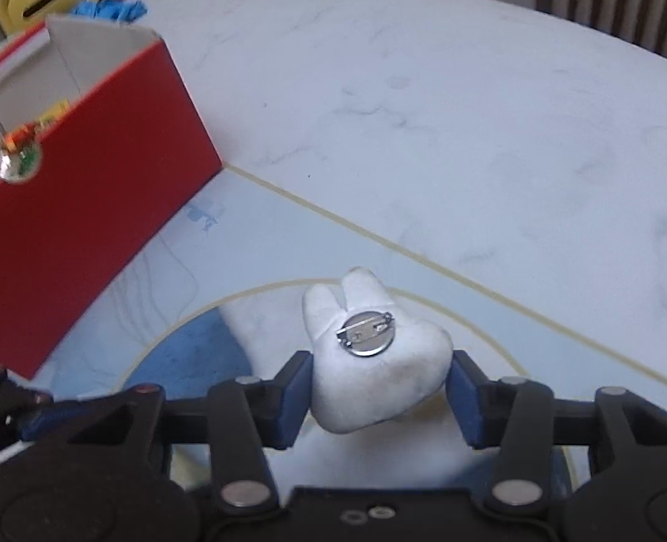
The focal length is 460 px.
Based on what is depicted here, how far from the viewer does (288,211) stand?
0.282m

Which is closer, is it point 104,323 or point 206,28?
point 104,323

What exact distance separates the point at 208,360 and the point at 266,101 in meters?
0.216

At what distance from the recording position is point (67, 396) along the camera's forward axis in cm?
24.3

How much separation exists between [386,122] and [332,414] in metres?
0.232

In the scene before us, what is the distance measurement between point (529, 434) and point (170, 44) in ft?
1.751

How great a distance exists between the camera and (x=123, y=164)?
251 millimetres

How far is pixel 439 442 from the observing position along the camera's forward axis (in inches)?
7.57

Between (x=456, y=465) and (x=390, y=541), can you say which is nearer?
(x=390, y=541)

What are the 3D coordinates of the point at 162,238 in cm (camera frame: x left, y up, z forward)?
(11.4, 2.1, 29.3)

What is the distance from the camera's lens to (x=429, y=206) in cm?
26.3

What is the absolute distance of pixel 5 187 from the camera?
19.5 cm

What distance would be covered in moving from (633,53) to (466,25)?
15.8 cm

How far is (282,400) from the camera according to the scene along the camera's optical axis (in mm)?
102

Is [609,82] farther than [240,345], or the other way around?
[609,82]

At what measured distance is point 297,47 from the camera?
0.392m

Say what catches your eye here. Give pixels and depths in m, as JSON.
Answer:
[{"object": "red box", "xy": [65, 227], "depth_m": 0.237}, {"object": "marble table", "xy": [516, 110], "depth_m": 0.293}, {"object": "white plush tooth", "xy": [378, 364], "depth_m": 0.132}]

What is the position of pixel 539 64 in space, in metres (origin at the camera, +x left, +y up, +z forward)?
(-0.163, 0.167, 0.318)
